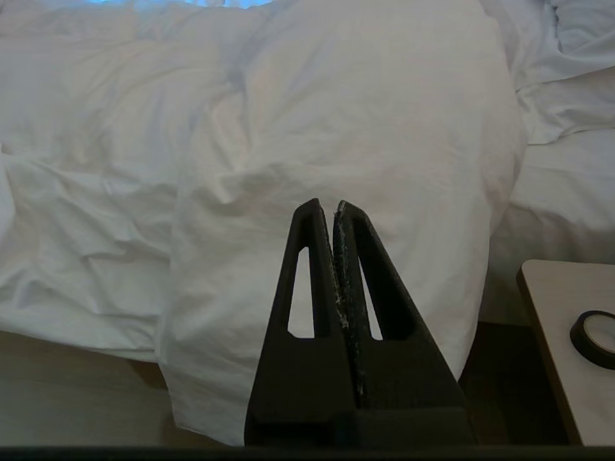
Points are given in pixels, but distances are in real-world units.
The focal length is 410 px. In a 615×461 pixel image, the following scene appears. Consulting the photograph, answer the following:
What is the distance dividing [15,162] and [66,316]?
0.678ft

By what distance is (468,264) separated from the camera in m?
0.418

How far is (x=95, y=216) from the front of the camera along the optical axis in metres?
0.474

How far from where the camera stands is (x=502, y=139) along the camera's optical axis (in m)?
0.451

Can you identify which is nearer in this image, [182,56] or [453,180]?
[453,180]

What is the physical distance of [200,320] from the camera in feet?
1.392

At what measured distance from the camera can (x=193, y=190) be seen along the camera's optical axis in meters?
0.413

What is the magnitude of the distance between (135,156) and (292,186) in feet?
0.689

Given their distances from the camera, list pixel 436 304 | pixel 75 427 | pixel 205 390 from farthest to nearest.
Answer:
pixel 75 427, pixel 205 390, pixel 436 304

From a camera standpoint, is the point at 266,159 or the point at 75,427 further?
the point at 75,427

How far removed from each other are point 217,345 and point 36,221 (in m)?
0.272

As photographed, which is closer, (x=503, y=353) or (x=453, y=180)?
(x=453, y=180)

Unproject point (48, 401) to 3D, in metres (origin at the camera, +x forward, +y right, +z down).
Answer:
(0.824, -0.528, 0.349)

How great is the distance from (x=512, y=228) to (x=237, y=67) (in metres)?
0.403

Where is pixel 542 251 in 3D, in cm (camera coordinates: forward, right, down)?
(51.5, 29.2, 2.7)

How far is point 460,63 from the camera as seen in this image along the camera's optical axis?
18.83 inches

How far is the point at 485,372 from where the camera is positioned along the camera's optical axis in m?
0.885

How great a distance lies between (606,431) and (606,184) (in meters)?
0.289

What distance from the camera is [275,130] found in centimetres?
44.2

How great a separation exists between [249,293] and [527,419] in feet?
2.345

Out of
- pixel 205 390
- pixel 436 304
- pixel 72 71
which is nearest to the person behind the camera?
pixel 436 304

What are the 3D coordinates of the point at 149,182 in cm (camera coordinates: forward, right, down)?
(47.2, -18.2, -5.5)

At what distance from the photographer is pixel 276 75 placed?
48.3 centimetres
